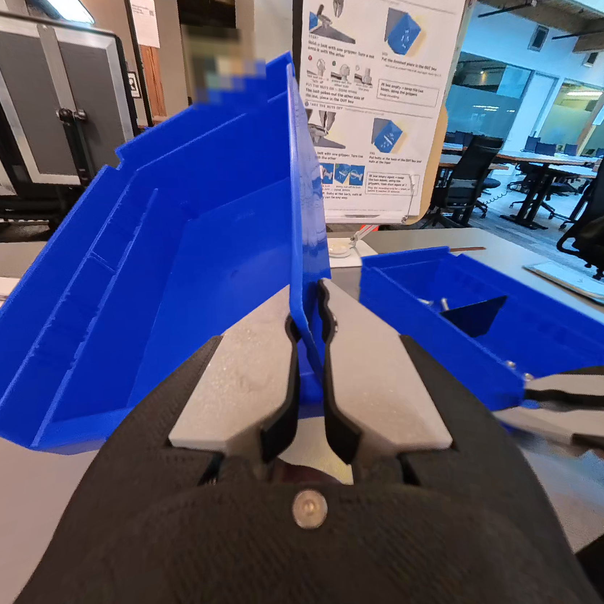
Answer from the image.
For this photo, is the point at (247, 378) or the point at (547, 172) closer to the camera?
The point at (247, 378)

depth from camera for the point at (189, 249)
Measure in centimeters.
32.5 centimeters

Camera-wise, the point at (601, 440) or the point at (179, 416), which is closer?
The point at (179, 416)

